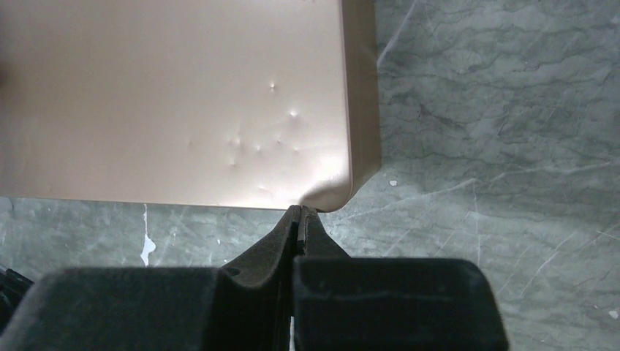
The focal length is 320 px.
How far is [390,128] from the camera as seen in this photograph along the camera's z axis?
7.57 inches

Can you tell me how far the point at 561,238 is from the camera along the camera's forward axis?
170mm

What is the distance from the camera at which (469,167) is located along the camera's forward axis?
0.180 meters

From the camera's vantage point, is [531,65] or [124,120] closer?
[531,65]

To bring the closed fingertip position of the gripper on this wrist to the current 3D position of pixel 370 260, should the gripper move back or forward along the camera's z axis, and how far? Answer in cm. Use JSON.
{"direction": "back", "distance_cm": 11.6}

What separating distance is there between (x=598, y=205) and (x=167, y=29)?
238 millimetres

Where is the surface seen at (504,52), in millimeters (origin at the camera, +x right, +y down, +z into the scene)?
(97, -63, 162)

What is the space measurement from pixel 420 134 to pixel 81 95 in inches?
8.23

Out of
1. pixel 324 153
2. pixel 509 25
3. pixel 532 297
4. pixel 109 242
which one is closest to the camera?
pixel 324 153

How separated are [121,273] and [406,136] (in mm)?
177

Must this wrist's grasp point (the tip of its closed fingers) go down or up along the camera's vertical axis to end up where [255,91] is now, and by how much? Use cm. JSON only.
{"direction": "up", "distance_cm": 5.7}

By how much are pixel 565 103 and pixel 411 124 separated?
75mm

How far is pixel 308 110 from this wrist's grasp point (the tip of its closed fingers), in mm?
48

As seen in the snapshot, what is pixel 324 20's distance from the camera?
12.8cm

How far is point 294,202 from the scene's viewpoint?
0.490 feet

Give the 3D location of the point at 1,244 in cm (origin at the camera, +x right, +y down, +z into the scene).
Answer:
(-41.6, 9.3, 41.6)

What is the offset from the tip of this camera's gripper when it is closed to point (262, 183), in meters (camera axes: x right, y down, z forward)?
(-0.020, -0.014, 0.005)

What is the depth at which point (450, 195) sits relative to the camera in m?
0.187

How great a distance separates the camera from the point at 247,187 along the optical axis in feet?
0.518

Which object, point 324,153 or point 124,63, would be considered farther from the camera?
point 124,63

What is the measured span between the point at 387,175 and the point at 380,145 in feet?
0.064

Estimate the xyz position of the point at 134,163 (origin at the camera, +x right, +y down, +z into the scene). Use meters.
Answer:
(-0.106, -0.006, 0.185)

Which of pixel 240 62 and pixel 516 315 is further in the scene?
pixel 516 315

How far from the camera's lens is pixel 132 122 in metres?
0.181

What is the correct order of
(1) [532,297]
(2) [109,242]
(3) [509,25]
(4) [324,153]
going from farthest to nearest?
1. (2) [109,242]
2. (1) [532,297]
3. (3) [509,25]
4. (4) [324,153]

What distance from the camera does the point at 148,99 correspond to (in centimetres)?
17.3

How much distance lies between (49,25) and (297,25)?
6.88 inches
